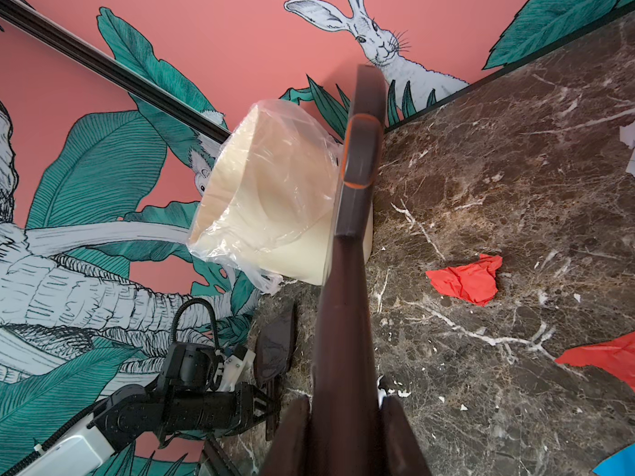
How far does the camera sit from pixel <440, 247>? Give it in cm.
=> Approximately 43.7 centimeters
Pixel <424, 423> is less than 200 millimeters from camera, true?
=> No
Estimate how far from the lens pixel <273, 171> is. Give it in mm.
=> Approximately 437 millimeters
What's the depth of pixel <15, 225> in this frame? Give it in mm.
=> Approximately 678 millimeters
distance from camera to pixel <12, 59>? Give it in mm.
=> Approximately 699 millimeters
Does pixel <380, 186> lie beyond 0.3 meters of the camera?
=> Yes
